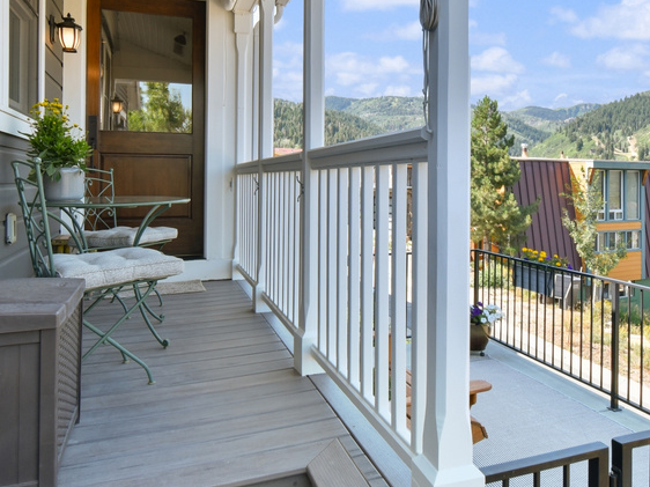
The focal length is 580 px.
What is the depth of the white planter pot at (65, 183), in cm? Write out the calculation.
Opposite edges: (43, 184), (85, 184)
Physical span ≈ 19.9 cm
Apparent span = 85 − 43 = 42 px
Distance from the camera = focal length × physical span ÷ apparent span = 580 × 19.9 ÷ 42 = 274.8 cm
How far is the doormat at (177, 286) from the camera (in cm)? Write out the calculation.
Opposite edges: (156, 288), (204, 286)
Physical span ≈ 36.4 cm
Apparent span = √((204 − 156)² + (288 − 286)²) = 48 px
Distance from the camera = focal length × physical span ÷ apparent span = 580 × 36.4 ÷ 48 = 439.8 cm
